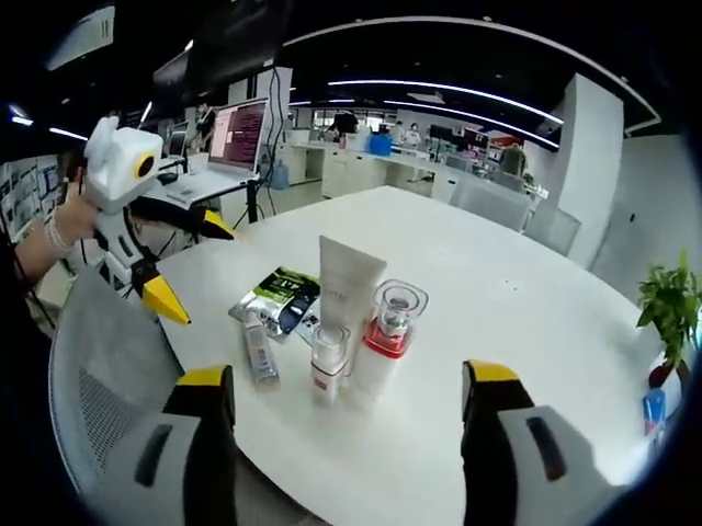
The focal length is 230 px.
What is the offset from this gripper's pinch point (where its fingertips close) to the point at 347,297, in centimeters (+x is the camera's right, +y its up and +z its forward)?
(-1.3, 2.7, 6.1)

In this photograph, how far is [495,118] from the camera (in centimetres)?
372.6

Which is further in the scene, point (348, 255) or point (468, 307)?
point (468, 307)

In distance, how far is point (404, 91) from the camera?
432.0cm

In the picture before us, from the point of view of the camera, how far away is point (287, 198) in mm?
2951

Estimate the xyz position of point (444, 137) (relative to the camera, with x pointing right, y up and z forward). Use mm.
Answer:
(2059, 2699, 4138)

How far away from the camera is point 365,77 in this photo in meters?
3.920

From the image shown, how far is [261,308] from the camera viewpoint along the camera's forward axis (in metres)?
0.356

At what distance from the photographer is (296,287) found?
0.410 m

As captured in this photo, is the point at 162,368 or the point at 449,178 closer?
the point at 162,368

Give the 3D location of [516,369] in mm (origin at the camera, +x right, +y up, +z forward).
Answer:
(276, -177, 277)

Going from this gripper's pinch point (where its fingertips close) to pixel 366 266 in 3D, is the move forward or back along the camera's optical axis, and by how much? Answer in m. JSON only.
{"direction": "forward", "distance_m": 0.041}

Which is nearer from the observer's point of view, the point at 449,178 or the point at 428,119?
the point at 449,178

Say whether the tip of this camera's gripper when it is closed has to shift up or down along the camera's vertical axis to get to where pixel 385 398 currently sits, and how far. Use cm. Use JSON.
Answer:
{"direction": "down", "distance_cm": 11.3}

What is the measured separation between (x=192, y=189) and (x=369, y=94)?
18.798ft

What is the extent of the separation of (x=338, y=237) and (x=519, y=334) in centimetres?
48.9

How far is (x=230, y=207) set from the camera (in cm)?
191.6

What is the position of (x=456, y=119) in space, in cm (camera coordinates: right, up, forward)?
(253.2, 336.0, 423.8)

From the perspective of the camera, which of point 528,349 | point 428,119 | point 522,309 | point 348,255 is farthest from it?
point 428,119

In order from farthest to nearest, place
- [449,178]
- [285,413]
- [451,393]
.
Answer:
[449,178]
[451,393]
[285,413]

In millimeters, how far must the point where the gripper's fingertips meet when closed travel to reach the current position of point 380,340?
48

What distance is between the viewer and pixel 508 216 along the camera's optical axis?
3.250 ft

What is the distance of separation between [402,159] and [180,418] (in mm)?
2969

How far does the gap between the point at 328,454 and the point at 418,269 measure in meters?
0.418

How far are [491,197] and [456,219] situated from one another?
45.4 centimetres

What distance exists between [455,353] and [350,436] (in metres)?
0.205

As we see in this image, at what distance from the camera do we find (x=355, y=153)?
2.648m
